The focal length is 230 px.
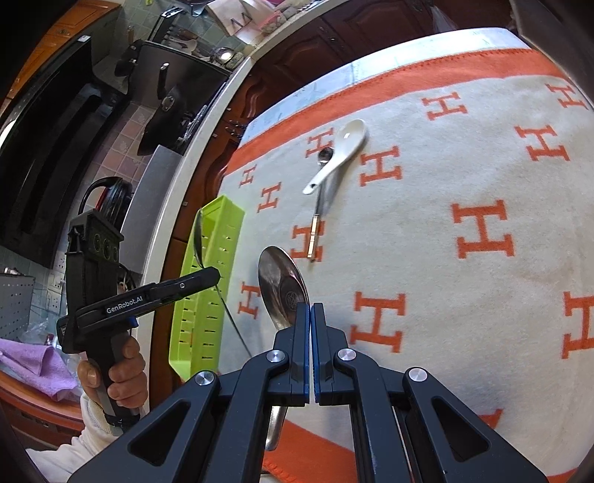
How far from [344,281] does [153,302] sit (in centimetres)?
16.6

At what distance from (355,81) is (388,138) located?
0.180 meters

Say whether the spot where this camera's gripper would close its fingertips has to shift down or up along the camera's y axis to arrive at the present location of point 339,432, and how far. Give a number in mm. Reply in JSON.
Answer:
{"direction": "down", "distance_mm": 117}

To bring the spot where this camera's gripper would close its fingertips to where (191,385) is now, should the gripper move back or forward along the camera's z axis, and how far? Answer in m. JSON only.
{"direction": "back", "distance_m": 0.069}

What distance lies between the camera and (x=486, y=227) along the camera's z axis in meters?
0.129

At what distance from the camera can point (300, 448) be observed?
0.550 ft

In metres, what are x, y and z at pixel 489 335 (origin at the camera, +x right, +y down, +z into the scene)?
(0.121, 0.053, 0.109)

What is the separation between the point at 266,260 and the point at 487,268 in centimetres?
15.2

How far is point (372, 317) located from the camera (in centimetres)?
17.4

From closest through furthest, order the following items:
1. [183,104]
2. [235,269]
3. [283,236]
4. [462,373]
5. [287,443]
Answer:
[462,373] < [287,443] < [283,236] < [235,269] < [183,104]

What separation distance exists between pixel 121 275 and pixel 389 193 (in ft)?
2.719

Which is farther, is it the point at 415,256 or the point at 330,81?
the point at 330,81

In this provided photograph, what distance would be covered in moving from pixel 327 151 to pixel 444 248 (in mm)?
181

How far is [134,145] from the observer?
2.588ft

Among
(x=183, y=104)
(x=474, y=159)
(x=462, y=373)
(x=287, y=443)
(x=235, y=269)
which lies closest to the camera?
(x=462, y=373)

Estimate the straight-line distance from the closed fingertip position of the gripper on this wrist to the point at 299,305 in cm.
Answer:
1.3

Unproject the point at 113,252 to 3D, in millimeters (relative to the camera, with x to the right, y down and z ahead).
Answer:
(-225, -4, 192)

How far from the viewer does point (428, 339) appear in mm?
138

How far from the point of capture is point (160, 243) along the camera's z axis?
17.77 inches

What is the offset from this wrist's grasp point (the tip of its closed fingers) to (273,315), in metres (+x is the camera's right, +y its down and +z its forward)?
(-0.023, 0.002, 0.013)

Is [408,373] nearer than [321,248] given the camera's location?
Yes

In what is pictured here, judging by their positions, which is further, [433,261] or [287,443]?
[287,443]

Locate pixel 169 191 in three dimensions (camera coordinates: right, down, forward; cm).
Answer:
(-35.9, -16.6, 49.9)

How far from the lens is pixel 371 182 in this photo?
213mm

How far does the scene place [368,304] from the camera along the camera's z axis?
180 mm

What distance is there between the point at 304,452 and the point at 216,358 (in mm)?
194

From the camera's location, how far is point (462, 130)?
0.155 m
